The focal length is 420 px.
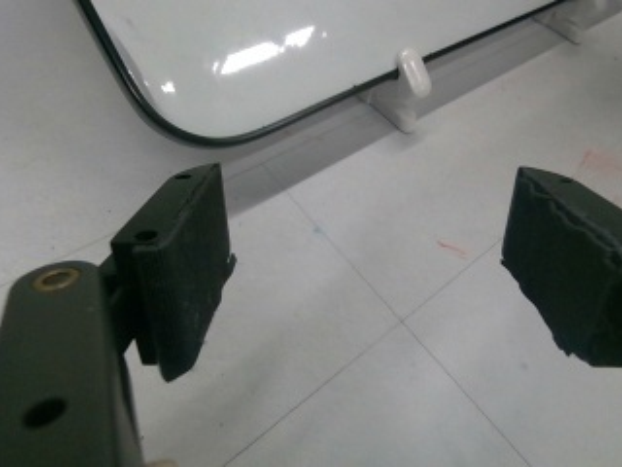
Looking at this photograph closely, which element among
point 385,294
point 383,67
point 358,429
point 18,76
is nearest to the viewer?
point 358,429

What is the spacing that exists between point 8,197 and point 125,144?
47 mm

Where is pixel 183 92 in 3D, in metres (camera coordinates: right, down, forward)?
(-0.043, -0.048, 0.147)

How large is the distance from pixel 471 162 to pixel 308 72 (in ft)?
0.309

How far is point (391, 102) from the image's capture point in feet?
0.668

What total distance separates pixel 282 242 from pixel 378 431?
0.077 meters

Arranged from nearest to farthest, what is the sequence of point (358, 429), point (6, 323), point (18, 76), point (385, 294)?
point (6, 323)
point (358, 429)
point (385, 294)
point (18, 76)

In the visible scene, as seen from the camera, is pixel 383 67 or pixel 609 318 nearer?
pixel 609 318

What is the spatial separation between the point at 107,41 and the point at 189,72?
0.025 meters

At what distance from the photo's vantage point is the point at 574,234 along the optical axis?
0.264ft

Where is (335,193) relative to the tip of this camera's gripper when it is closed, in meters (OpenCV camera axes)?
(-0.002, -0.013, 0.080)

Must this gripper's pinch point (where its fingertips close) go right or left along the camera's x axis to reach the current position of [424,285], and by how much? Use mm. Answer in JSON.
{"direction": "right", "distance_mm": 33}

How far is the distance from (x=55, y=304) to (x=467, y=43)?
0.708ft

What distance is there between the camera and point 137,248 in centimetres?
7.4

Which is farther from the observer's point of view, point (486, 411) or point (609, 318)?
point (486, 411)

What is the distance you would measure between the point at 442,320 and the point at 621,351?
0.080 metres

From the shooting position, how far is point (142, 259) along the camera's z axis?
0.243ft

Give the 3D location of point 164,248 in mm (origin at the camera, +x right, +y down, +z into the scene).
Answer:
(-25, 3, 74)

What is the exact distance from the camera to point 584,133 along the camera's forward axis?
0.751 ft

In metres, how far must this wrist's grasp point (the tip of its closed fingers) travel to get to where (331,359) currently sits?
0.062

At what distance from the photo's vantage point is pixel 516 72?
0.254 meters

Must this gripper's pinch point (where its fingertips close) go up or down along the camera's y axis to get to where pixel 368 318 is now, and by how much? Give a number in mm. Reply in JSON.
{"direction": "down", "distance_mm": 36}

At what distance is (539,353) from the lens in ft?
0.502

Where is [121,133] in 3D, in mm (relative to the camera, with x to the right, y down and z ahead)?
(-84, -44, 193)

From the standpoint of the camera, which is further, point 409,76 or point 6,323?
point 409,76

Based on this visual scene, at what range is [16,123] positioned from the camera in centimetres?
19.1

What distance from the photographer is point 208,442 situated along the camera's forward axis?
12.9 centimetres
